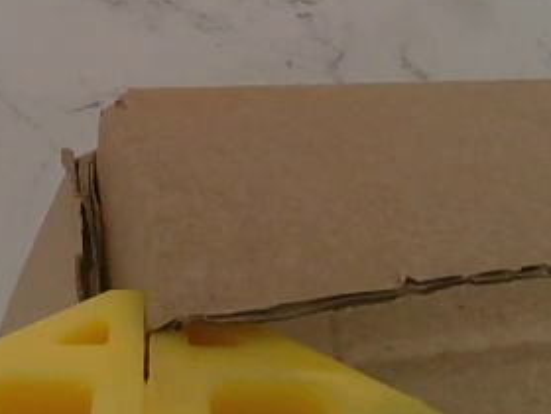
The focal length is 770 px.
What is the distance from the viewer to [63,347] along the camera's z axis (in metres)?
0.078

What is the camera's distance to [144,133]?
10.8 centimetres

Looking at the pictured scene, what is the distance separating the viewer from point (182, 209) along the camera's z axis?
9.7 centimetres

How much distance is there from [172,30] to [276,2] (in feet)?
0.166

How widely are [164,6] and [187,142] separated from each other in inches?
8.21

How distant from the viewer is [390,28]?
346 millimetres

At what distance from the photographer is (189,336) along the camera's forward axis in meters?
0.084

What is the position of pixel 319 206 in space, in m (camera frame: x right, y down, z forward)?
(0.005, 0.000, 0.104)

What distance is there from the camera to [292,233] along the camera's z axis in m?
0.098

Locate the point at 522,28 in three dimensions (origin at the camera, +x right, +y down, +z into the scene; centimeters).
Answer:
(11.5, -8.5, 37.8)

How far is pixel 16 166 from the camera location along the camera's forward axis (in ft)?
0.859

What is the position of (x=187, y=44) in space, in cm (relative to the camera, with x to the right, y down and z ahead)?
(-3.5, -6.5, 30.2)

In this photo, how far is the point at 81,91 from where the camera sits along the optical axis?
0.913 feet

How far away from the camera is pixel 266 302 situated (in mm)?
89
